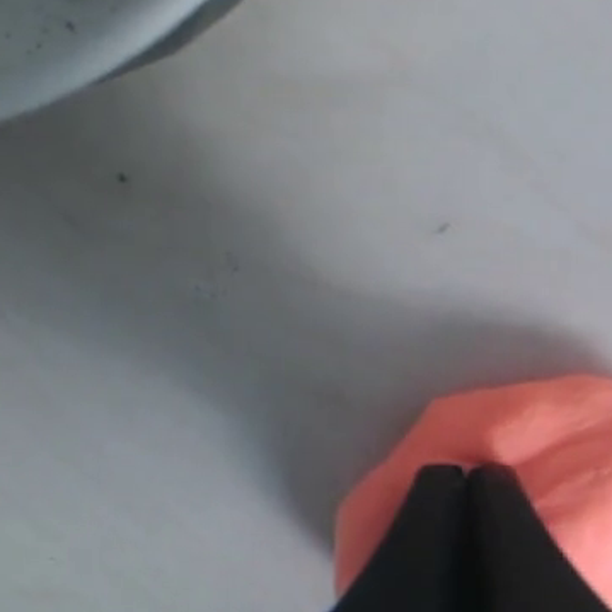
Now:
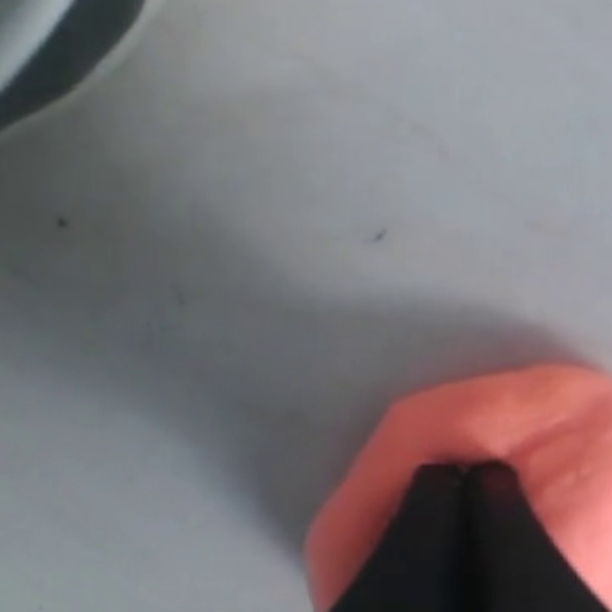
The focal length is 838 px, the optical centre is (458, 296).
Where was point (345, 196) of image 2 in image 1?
[405, 194]
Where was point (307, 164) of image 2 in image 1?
[371, 159]
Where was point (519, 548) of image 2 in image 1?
on the gripper
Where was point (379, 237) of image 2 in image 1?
[434, 236]
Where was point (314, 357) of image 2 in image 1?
[359, 345]
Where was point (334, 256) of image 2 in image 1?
[389, 250]
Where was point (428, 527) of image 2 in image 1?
on the gripper
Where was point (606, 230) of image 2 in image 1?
out of view
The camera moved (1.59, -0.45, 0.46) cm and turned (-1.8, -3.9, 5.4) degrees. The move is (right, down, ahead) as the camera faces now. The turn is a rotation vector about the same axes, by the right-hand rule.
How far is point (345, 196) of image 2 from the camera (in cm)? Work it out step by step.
Match in image 1: (405, 194)
Lens distortion: small
Without the rotation = (405, 194) rotated by (1.8, 3.9, -5.4) degrees = (451, 170)
Disparity in x = 451 − 345 = 106 px
Pixels from centre = 451 − 458 = -7 px
Depth = (focal length × move right − pixels from centre × move ahead) / disparity = (838 × 1.59 − (-7) × 0.46) / 106 = (1332.42 − (-3.22)) / 106 = 1335.64 / 106 = 12.6 cm
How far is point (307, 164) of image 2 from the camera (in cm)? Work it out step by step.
Match in image 1: (371, 159)
Lens distortion: small
Without the rotation = (371, 159) rotated by (1.8, 3.9, -5.4) degrees = (414, 139)
Disparity in x = 414 − 307 = 107 px
Pixels from centre = 414 − 458 = -44 px
Depth = (focal length × move right − pixels from centre × move ahead) / disparity = (838 × 1.59 − (-44) × 0.46) / 107 = (1332.42 − (-20.24)) / 107 = 1352.66 / 107 = 12.6 cm
